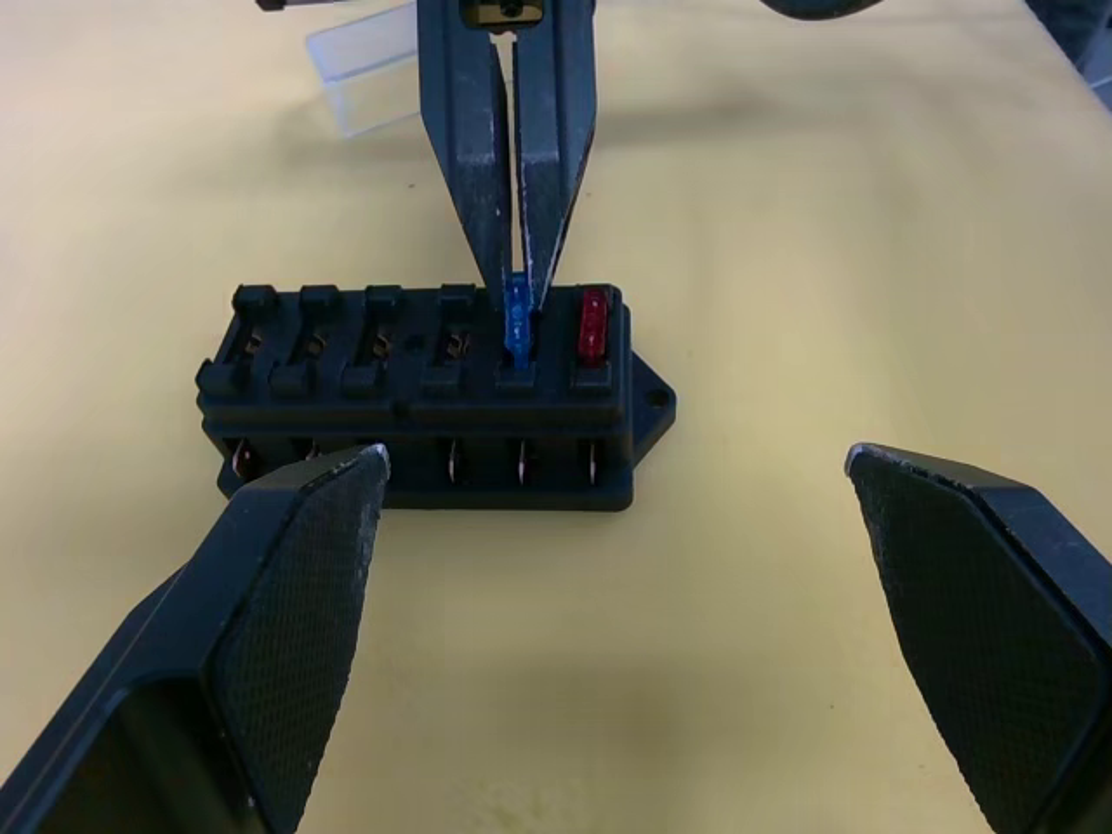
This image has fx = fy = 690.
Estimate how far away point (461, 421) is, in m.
0.146
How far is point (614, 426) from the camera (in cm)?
14.3
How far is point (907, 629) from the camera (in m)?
0.088
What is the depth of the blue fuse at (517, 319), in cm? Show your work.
Real span ≈ 2.2 cm
Edges: (517, 273), (517, 369)
Span in pixels = 369 − 273 = 96 px
Depth = focal length × real span ÷ span in pixels = 690 × 2.2 ÷ 96 = 15.8 cm
